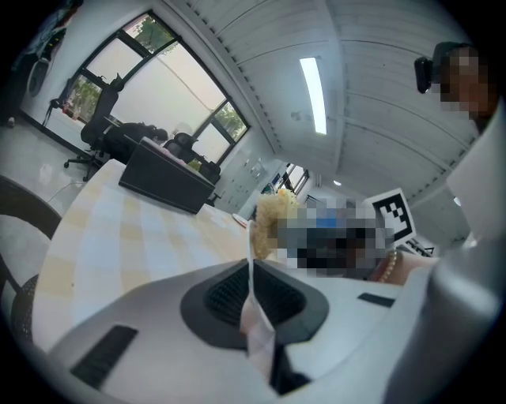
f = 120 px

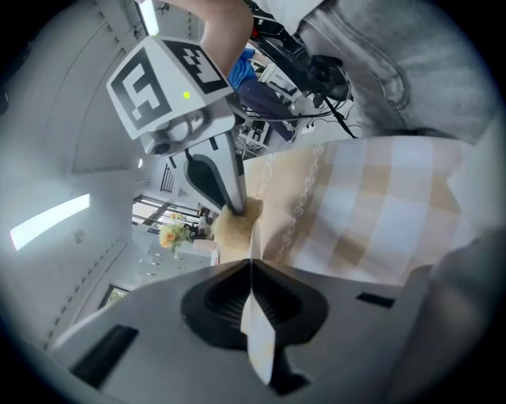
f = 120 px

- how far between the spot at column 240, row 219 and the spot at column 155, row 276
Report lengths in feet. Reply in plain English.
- Straight-line distance, the spot at column 240, row 219 to the spot at column 155, row 276: 8.5 ft.
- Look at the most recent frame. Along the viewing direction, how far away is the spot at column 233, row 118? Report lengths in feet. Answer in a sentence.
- The spot at column 233, row 118 is at a depth of 0.3 ft.
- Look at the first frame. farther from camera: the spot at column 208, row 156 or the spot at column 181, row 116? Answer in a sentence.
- Out of the spot at column 208, row 156 and the spot at column 181, row 116, the one further from the camera is the spot at column 208, row 156.
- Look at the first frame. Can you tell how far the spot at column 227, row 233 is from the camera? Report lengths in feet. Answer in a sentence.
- The spot at column 227, row 233 is at a depth of 1.2 ft.
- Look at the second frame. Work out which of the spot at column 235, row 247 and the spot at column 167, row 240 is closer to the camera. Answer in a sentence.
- From the camera's viewpoint, the closer of the spot at column 235, row 247 and the spot at column 167, row 240 is the spot at column 235, row 247.
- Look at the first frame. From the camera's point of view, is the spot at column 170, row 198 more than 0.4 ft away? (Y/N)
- Y
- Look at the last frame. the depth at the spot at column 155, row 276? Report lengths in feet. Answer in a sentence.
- The camera is separated from the spot at column 155, row 276 by 5.2 ft.
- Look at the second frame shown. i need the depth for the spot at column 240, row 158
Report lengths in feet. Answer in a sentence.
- The camera's distance to the spot at column 240, row 158 comes out to 0.4 ft.
